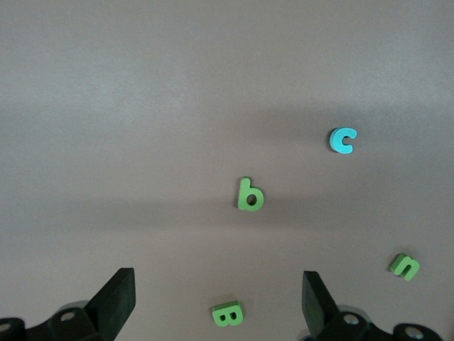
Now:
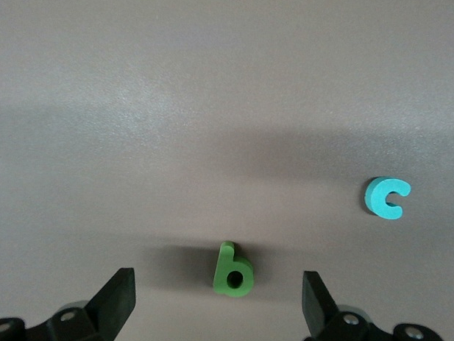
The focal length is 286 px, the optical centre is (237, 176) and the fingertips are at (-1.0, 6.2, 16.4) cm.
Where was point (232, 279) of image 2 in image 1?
[249, 199]
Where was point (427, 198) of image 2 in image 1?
[367, 139]
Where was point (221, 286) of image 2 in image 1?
[243, 205]
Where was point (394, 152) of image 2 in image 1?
[346, 111]
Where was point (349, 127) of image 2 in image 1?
[316, 97]
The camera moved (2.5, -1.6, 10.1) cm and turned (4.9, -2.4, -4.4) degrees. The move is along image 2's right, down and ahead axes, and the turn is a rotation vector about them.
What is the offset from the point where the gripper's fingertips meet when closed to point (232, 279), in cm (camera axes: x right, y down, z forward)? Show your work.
Same point in image 1: (249, 199)
Lens distortion: small
Corrected for the turn = (249, 199) rotated by (-4.9, 2.4, 4.4) degrees = (258, 225)
Shift in y = 225 - 279 = -54 px
Pixels from centre = 225 - 176 = 49 px
Depth = (focal length · move down - pixels from centre · move ahead) / shift = (286 · (-1.6) - 49 · 10.1) / (-54) = (-457.6 - 494.9) / (-54) = -952.5 / (-54) = 17.6 cm
Right of the camera = (x - centre x) · depth / focal length = (232 - 237) · 17.6 / 286 = -0.3 cm
Down from the camera = (y - centre y) · depth / focal length = (279 - 176) · 17.6 / 286 = 6.3 cm
From the fingertips = (right, down, depth) - fingertips = (-0.3, 6.3, 17.6) - (-1.0, 6.2, 16.4) = (0.7, 0.1, 1.2) cm
Between the fingers? maybe
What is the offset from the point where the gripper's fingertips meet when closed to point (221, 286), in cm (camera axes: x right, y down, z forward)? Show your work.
Same point in image 1: (243, 205)
Lens distortion: small
Corrected for the turn = (243, 205) rotated by (-4.9, 2.4, 4.4) degrees = (252, 231)
Shift in y = 231 - 286 = -55 px
Pixels from centre = 231 - 176 = 55 px
Depth = (focal length · move down - pixels from centre · move ahead) / shift = (286 · (-1.6) - 55 · 10.1) / (-55) = (-457.6 - 555.5) / (-55) = -1013.1 / (-55) = 18.4 cm
Right of the camera = (x - centre x) · depth / focal length = (221 - 237) · 18.4 / 286 = -1.0 cm
Down from the camera = (y - centre y) · depth / focal length = (286 - 176) · 18.4 / 286 = 7.1 cm
From the fingertips = (right, down, depth) - fingertips = (-1.0, 7.1, 18.4) - (-1.0, 6.2, 16.4) = (0.0, 0.9, 2.0) cm
Between the fingers? no
